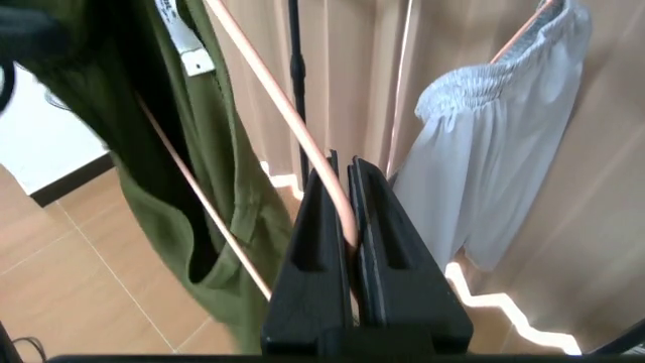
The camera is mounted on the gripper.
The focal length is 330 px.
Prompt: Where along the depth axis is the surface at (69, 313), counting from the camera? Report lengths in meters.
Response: around 1.325 meters

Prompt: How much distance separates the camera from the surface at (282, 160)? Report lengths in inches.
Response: around 56.7 inches

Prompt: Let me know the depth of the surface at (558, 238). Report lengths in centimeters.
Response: around 84.4 centimeters

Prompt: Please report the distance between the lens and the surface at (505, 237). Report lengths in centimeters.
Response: around 74.6 centimeters

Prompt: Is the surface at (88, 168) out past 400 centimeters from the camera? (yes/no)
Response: no

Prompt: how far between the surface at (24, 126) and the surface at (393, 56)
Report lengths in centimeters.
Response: around 174.2 centimeters

